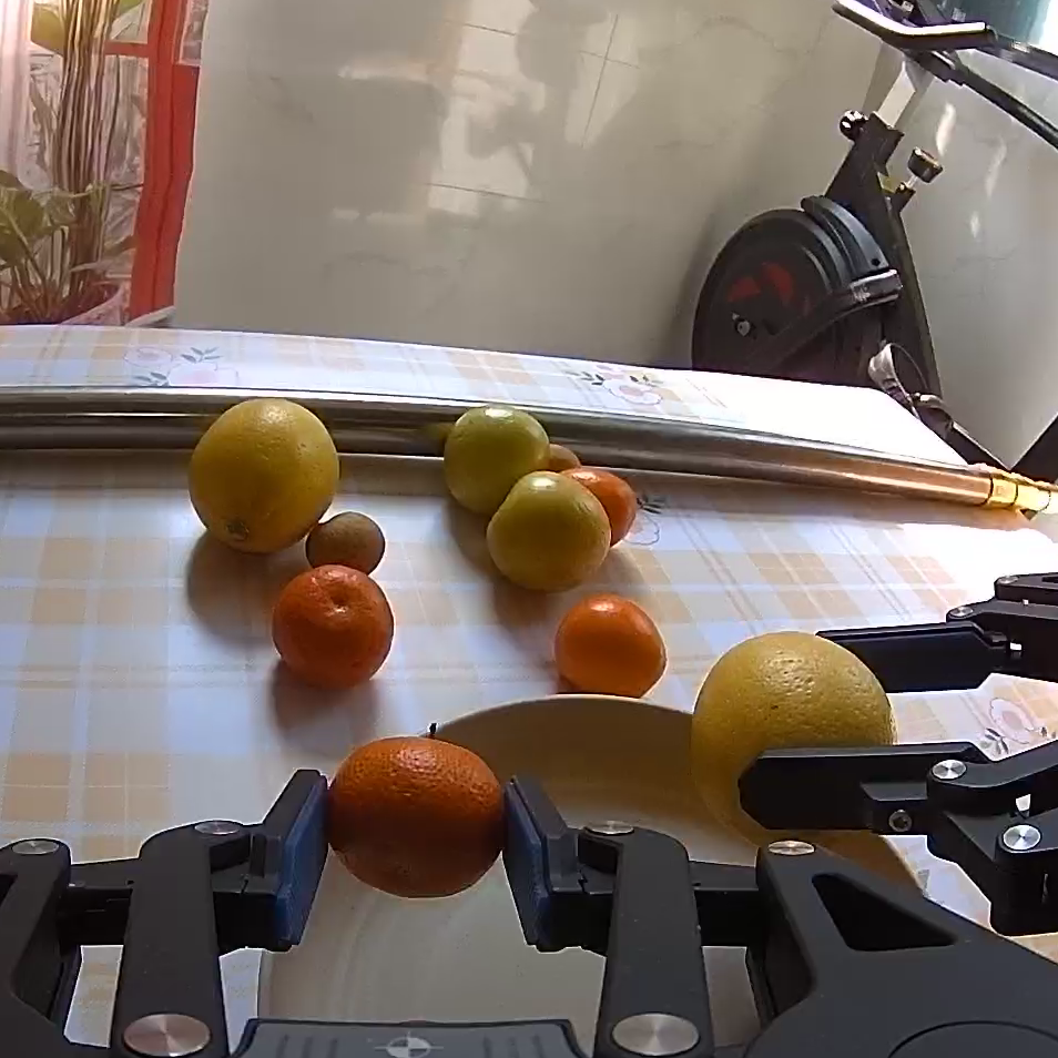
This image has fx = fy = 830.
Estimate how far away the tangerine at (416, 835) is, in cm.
15.6
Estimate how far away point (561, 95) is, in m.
1.269
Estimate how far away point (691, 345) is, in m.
1.514
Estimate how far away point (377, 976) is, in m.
0.192
